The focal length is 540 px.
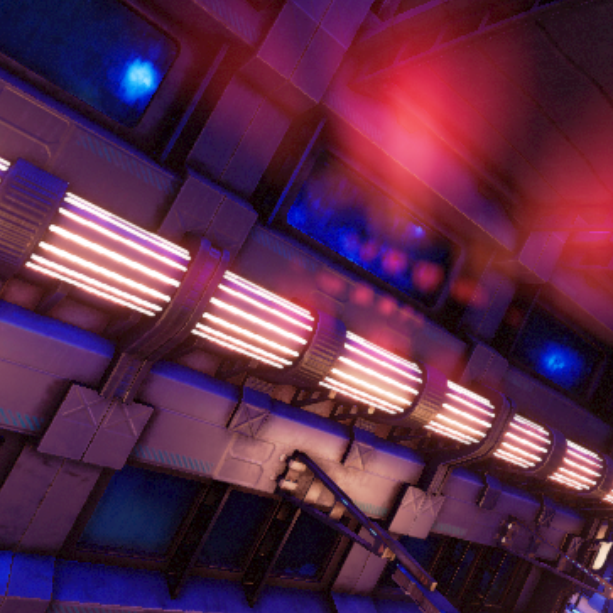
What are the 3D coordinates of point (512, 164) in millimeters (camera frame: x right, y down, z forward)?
(2924, -2013, 7214)

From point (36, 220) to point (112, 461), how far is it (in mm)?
2847

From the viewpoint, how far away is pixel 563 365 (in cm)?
1066

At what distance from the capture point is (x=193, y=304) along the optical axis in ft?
18.1

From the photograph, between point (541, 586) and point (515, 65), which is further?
point (541, 586)

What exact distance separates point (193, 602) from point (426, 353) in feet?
14.9

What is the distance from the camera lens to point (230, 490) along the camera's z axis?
24.1 ft

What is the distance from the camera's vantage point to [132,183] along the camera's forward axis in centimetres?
589

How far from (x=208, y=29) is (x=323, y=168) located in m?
2.23

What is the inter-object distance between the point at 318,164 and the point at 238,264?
195 cm

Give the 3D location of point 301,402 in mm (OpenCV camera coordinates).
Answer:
(-18, 1246, 7212)

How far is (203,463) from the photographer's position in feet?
22.8

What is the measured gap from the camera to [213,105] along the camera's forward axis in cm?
652

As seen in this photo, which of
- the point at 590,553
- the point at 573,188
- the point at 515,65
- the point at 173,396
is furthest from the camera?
the point at 590,553

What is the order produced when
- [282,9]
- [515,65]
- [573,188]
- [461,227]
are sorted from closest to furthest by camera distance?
1. [515,65]
2. [282,9]
3. [573,188]
4. [461,227]

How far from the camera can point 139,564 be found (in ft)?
24.5

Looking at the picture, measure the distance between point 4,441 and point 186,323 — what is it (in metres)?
2.63

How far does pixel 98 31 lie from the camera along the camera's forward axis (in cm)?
608

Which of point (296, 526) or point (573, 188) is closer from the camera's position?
point (573, 188)

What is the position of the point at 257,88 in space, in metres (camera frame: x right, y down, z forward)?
(-0.55, -2.62, 6.55)

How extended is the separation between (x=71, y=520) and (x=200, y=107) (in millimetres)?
5029

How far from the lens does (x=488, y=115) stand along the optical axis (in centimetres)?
638

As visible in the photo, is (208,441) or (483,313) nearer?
(208,441)
